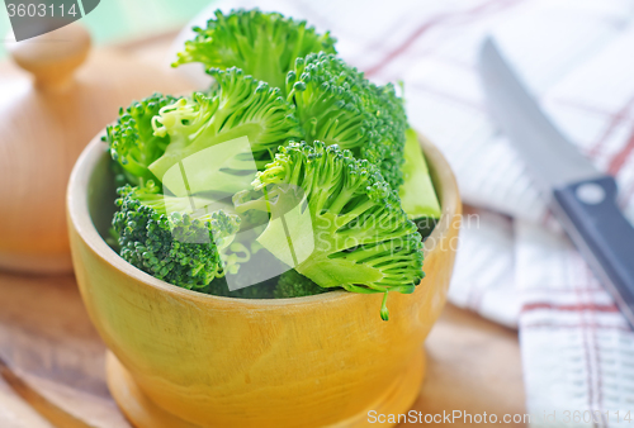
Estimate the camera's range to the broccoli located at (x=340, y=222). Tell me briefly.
24.1 cm.

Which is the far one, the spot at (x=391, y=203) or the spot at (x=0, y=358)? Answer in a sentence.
It would be the spot at (x=0, y=358).

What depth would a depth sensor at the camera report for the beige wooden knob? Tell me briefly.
35.3 cm or so.

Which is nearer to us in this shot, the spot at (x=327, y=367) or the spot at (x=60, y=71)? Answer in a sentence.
The nearer one is the spot at (x=327, y=367).

